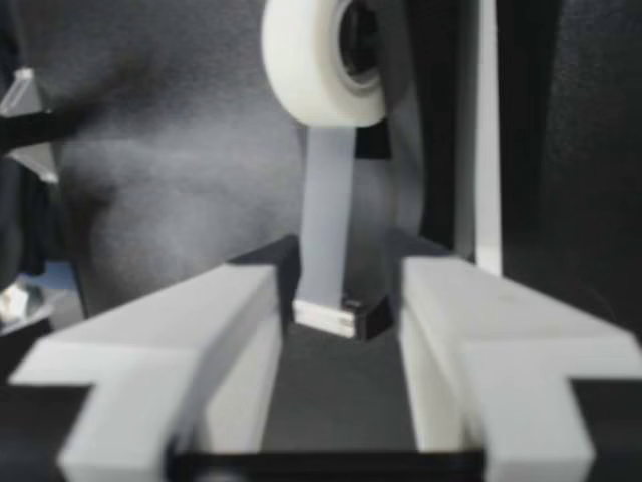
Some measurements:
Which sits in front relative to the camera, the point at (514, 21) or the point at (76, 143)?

The point at (514, 21)

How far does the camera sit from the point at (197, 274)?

35.0 centimetres

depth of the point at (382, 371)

28.3 centimetres

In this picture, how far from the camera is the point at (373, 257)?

20.4 centimetres

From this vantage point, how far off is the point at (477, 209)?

22.8 centimetres

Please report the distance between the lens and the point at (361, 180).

20.9 centimetres

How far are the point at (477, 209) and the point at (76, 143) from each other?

26.7 centimetres

